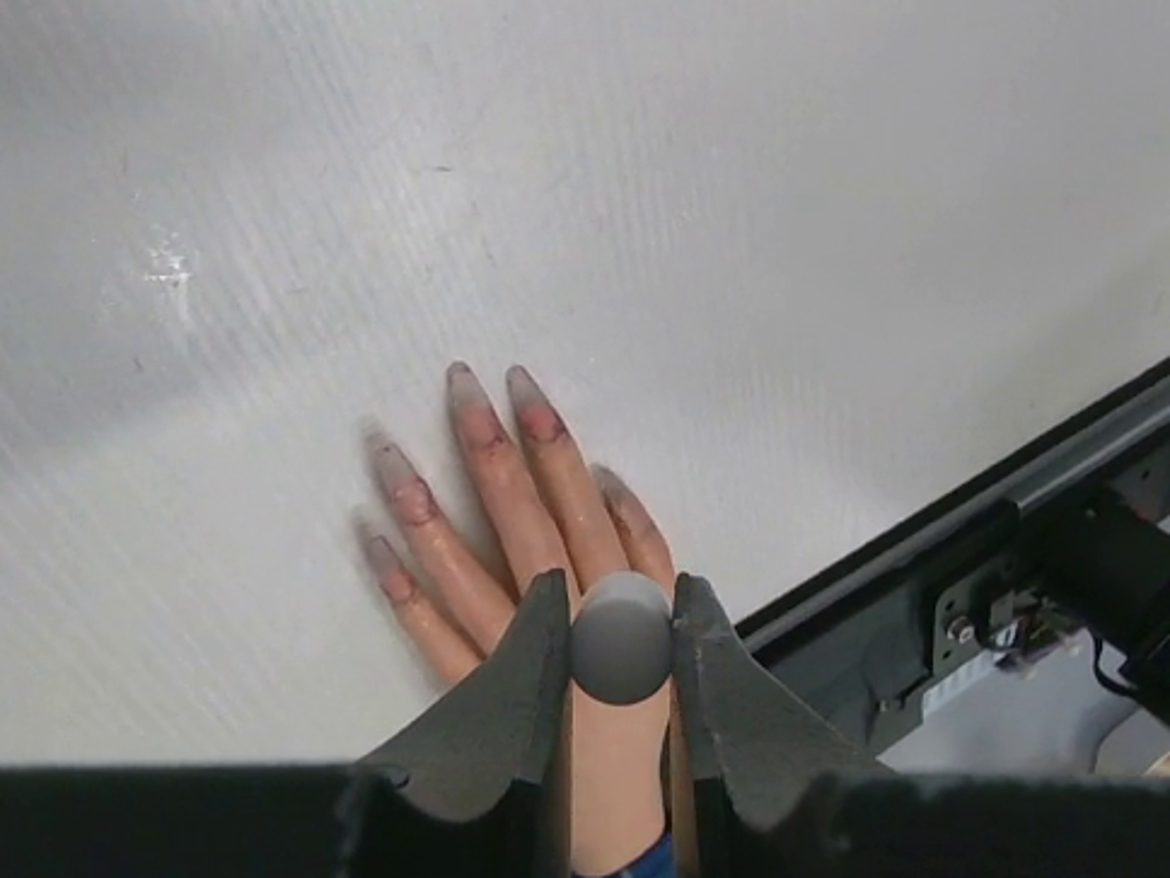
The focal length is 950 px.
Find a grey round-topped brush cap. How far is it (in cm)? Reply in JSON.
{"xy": [620, 642], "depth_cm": 12.2}
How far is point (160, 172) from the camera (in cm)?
19.8
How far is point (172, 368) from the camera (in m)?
0.221
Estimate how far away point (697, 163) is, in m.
0.267
